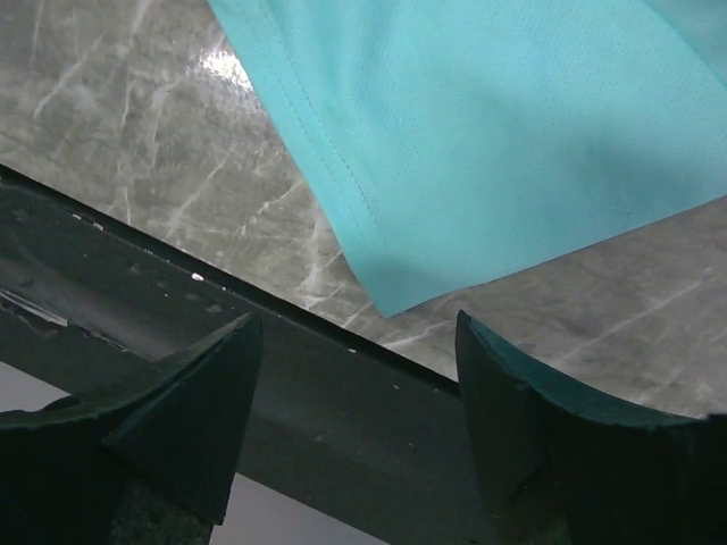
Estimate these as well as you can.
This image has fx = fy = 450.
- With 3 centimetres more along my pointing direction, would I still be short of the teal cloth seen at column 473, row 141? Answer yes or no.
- Yes.
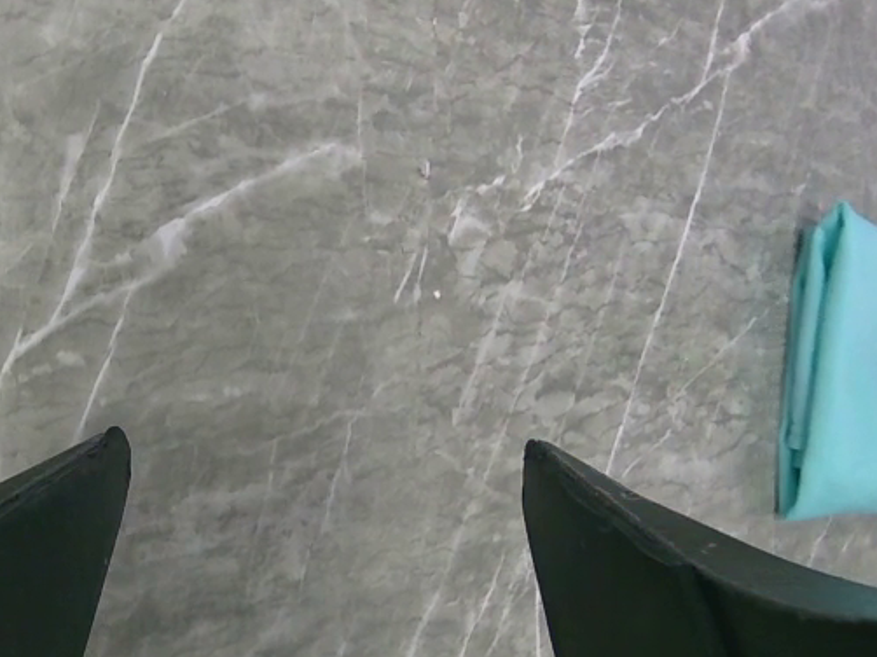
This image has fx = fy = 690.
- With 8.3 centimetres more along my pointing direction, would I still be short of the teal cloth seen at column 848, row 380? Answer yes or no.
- Yes.
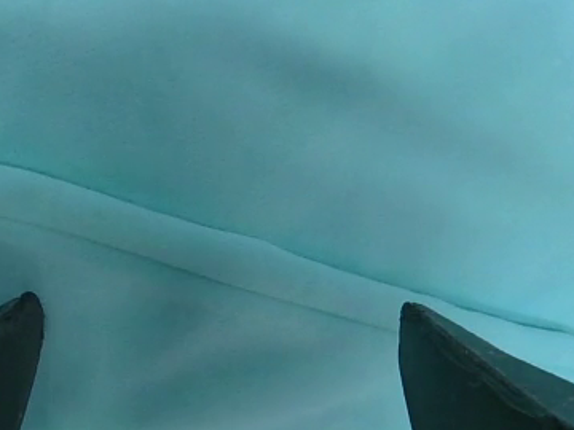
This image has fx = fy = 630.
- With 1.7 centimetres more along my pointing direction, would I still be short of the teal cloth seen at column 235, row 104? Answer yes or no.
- Yes.
